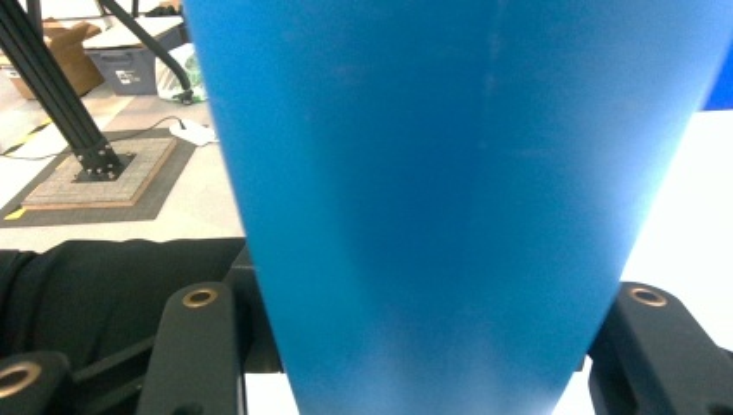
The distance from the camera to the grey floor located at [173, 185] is 1.49 metres.
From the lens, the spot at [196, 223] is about 1.30 metres away.
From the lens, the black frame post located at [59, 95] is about 1.39 metres away.
